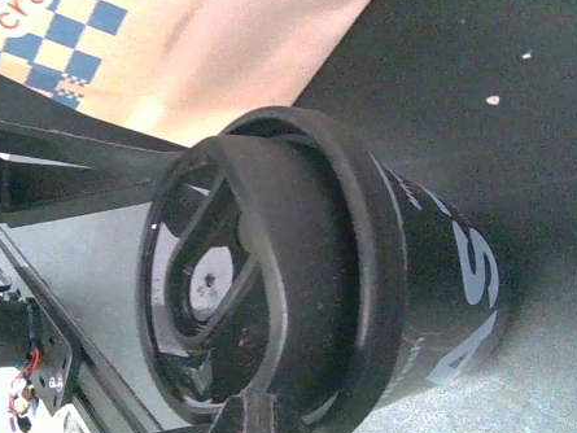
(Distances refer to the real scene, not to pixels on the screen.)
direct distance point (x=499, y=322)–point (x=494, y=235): 37 mm
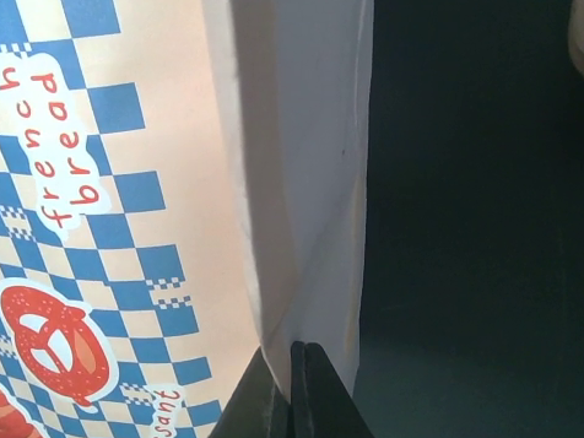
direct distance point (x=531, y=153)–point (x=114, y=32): 346 mm
